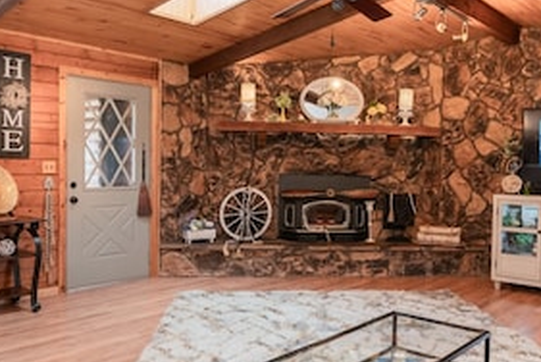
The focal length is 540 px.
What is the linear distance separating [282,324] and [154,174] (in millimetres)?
2638

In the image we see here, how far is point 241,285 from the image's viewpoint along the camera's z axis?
5.52m

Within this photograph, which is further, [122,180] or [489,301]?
[122,180]

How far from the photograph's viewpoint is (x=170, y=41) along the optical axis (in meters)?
5.57

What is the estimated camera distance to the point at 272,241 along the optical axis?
630cm

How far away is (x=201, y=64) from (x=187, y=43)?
528mm

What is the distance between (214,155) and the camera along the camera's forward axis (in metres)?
6.48

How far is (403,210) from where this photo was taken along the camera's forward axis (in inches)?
254

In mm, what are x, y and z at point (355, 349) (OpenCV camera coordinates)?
(440, 859, 2758)

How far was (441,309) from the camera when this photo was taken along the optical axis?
4.65m

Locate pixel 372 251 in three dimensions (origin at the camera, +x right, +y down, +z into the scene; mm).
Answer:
(1165, 788, 6057)

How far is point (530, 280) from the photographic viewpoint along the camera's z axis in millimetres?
5260

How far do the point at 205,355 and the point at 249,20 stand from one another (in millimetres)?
3212

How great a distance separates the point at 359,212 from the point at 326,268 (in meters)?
0.83

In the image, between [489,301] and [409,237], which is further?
[409,237]

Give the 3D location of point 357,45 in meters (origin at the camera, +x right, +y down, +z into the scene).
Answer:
(1.03, -1.59, 6.26)

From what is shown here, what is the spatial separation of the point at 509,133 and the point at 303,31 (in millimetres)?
2532

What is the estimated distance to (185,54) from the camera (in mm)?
6013

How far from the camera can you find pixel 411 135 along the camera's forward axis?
616cm

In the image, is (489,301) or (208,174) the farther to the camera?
(208,174)

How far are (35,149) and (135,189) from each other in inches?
45.2
